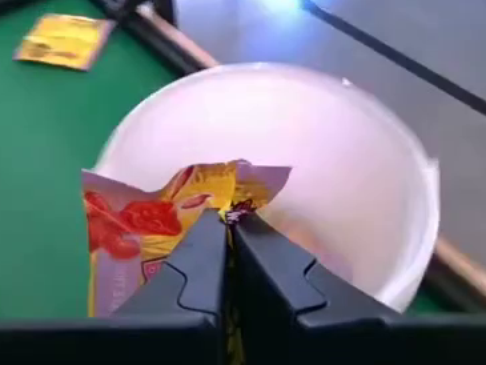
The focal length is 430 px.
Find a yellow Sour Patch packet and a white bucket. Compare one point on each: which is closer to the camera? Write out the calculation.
Yellow Sour Patch packet: at (65, 39), depth ≈ 45.7 cm
White bucket: at (272, 113), depth ≈ 25.2 cm
Comparison: 25.2 < 45.7
Answer: white bucket
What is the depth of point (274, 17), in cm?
203.1
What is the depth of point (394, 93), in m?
1.667
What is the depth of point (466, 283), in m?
0.260
